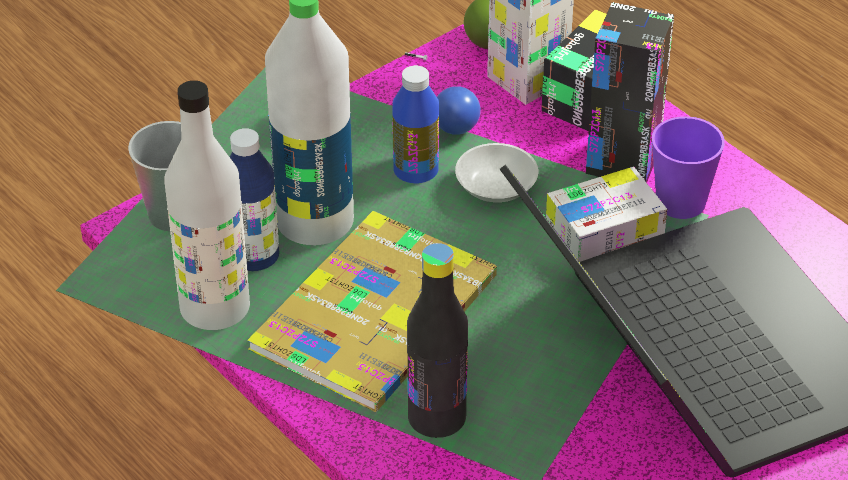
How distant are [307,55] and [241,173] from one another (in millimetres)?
150

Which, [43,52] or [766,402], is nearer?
[766,402]

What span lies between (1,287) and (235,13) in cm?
77.9

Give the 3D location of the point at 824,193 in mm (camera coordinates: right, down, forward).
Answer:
(664, -77, 3367)

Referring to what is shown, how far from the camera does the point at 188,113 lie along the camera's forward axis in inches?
78.59

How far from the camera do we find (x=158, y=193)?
2.235 metres

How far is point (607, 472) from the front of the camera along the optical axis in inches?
79.99

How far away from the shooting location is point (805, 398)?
6.844 ft

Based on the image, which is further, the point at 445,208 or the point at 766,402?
the point at 445,208

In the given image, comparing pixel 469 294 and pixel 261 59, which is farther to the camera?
pixel 261 59

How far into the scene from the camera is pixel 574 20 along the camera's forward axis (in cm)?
370.6

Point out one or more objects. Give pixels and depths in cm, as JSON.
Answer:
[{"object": "bottle", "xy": [437, 350], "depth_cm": 197.4}]

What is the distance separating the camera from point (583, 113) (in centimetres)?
239.6

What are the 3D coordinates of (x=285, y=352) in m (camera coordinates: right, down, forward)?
(-0.145, 0.118, 2.130)

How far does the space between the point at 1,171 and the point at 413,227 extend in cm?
132.3

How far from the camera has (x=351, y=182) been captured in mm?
2251

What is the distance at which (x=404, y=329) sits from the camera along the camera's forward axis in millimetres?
2153

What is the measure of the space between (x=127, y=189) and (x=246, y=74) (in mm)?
351
